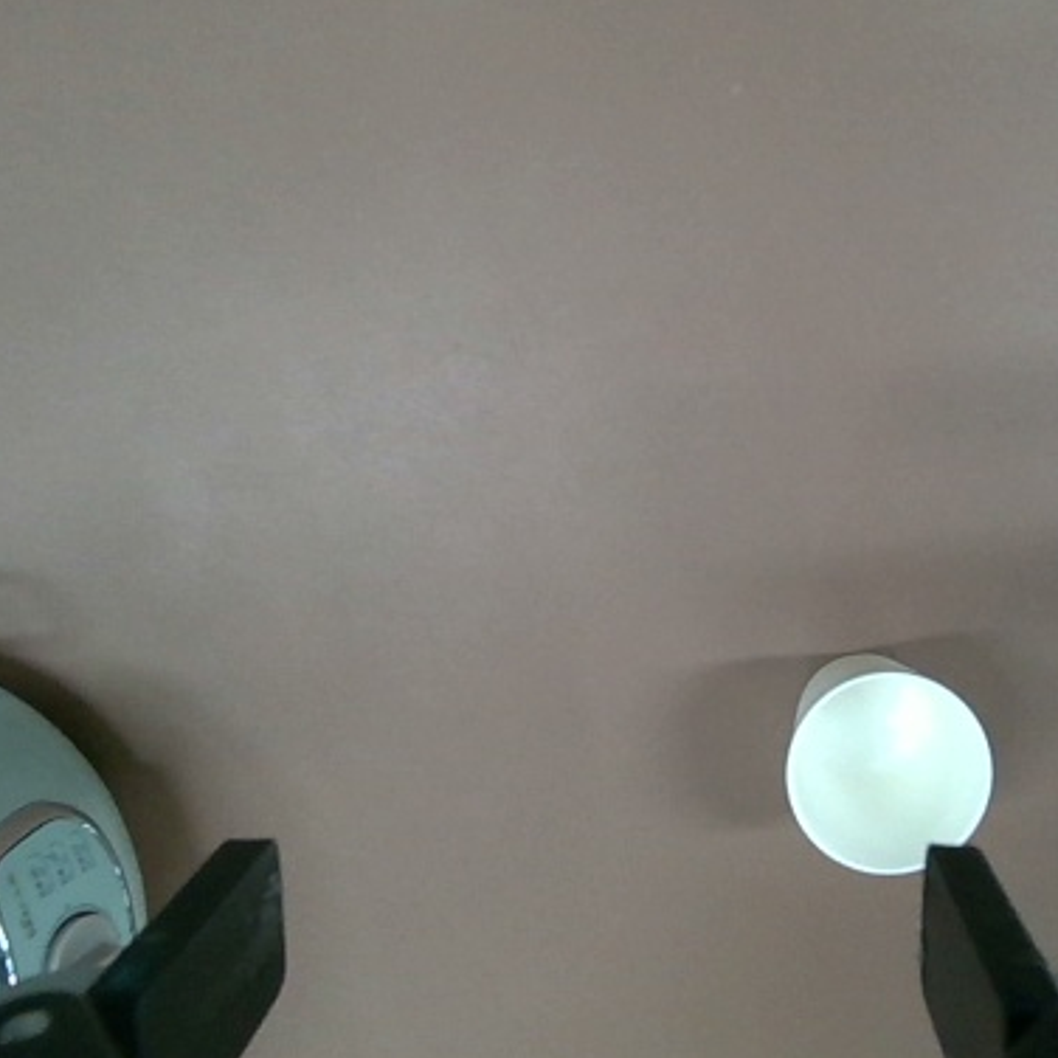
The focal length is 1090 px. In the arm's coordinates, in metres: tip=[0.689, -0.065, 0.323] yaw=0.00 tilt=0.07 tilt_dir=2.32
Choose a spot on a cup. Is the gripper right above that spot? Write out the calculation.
Cup: pixel (927, 786)
Where the gripper would land: (686, 603)
Gap right in the picture ≈ 0.097 m
Gap up in the picture ≈ -0.068 m
Picture right, in the arm's axes = (cos(yaw), sin(yaw)) = (cos(0.00), sin(0.00)) = (1.000, 0.000)
Picture up, in the arm's axes = (-sin(yaw), cos(yaw)) = (0.000, 1.000)
Move = gap right × picture right + gap up × picture up = 0.097 × (1.000, 0.000) + (-0.068) × (0.000, 1.000) = (0.097, -0.068) m
New position = tip + move = (0.689, -0.065) + (0.097, -0.068) = (0.786, -0.133) m
Distance to move = √(0.097² + (-0.068)²) = 0.118 m
Lined up (within 0.02 m)? 0.118 ≥ 0.02, so no
